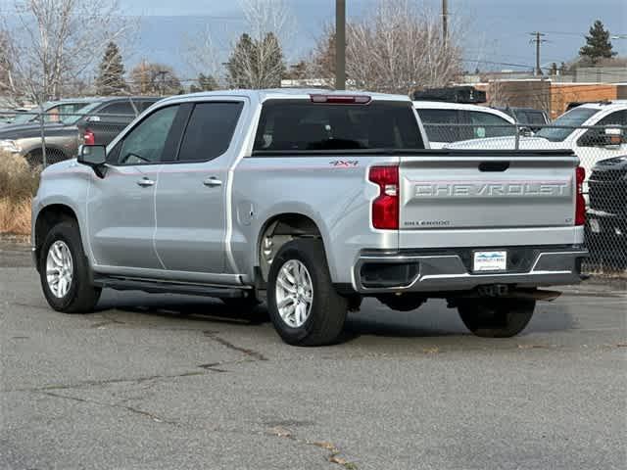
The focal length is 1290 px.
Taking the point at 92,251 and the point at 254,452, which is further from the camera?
the point at 92,251

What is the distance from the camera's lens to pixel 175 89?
55125 mm

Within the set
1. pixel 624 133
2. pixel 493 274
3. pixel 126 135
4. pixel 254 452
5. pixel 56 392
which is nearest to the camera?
pixel 254 452

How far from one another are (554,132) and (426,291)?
11804mm

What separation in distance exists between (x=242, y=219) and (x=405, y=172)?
1.70 meters

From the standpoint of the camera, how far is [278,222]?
392 inches

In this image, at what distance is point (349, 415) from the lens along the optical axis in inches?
281

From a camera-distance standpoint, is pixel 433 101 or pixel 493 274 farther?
pixel 433 101

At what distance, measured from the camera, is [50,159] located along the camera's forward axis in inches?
976

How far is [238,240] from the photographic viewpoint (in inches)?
398

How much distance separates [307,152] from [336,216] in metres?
0.68

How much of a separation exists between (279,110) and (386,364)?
256 centimetres

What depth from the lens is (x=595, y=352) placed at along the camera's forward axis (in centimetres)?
963

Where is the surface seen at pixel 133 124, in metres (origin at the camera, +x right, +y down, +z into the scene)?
(-1.58, -0.97, 11.35)

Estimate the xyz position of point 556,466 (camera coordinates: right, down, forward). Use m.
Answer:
(1.15, 1.09, 6.08)

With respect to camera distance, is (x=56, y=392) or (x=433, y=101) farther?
(x=433, y=101)

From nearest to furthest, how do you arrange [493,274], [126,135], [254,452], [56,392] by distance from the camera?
[254,452] → [56,392] → [493,274] → [126,135]

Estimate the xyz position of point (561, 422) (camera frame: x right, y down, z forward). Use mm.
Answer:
(1352, 1022, 7027)

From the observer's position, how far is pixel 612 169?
49.8ft

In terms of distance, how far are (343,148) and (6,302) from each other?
391 cm

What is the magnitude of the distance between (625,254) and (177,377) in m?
8.23

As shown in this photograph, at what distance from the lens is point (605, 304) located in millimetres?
13039

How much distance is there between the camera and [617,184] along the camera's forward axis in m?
15.0
